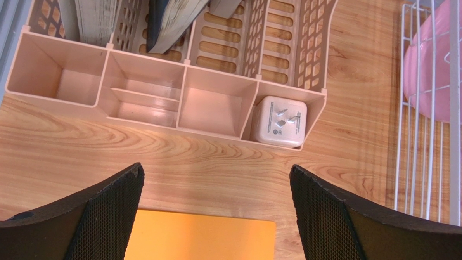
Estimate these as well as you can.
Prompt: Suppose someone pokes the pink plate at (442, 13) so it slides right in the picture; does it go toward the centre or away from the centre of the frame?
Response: Away from the centre

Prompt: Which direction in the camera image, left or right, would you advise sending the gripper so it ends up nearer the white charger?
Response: Right

